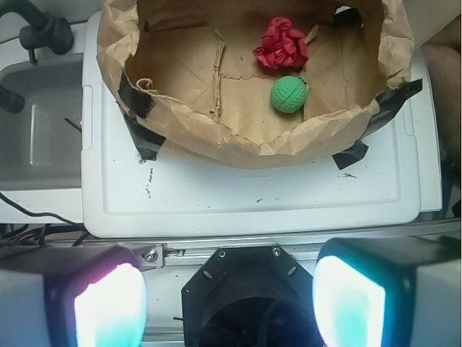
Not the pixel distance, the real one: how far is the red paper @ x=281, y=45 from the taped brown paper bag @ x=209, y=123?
0.162 m

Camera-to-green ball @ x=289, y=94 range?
0.255 m

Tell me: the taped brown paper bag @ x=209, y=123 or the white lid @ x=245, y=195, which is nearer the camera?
the taped brown paper bag

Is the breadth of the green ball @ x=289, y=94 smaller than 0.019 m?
no

